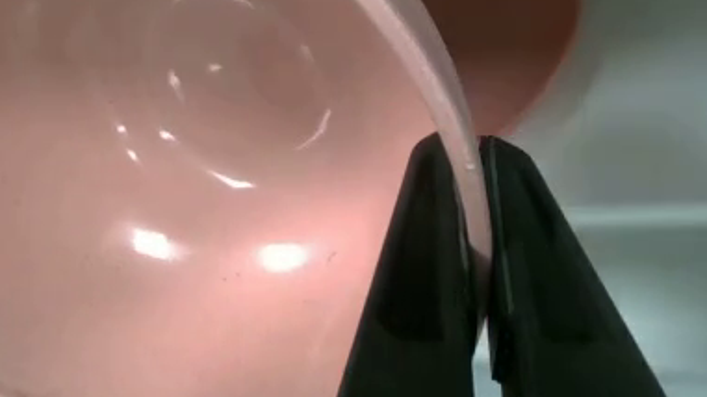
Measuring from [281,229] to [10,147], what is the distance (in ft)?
0.220

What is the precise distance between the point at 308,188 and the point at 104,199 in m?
0.054

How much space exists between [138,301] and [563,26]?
23.0cm

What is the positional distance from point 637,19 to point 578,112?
63 mm

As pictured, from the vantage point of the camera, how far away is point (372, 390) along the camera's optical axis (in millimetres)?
74

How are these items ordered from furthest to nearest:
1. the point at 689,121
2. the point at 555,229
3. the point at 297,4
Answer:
the point at 689,121 > the point at 297,4 > the point at 555,229

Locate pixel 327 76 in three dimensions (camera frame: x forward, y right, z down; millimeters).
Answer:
(134, -5, -26)

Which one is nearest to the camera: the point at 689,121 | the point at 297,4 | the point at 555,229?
the point at 555,229

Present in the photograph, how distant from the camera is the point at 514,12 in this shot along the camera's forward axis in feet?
1.016

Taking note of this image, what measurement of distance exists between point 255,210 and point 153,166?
2.9 centimetres

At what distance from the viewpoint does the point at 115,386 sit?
0.155 metres

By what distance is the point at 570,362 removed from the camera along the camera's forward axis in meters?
0.073

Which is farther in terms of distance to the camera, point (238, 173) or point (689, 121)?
point (689, 121)

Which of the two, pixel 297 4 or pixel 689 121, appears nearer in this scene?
pixel 297 4

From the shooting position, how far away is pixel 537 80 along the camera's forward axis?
286 millimetres

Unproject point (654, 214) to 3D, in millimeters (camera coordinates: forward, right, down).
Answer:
(247, 128, 7)

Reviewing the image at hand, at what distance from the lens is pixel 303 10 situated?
0.414ft

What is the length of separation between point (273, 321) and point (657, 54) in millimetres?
231

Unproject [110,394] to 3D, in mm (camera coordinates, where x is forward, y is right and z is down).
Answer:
(154, -57, 46)

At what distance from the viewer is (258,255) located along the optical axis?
6.36 inches

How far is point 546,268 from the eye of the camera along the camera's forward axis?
3.34 inches

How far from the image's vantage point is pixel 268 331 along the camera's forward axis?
0.504 feet

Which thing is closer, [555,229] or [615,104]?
[555,229]
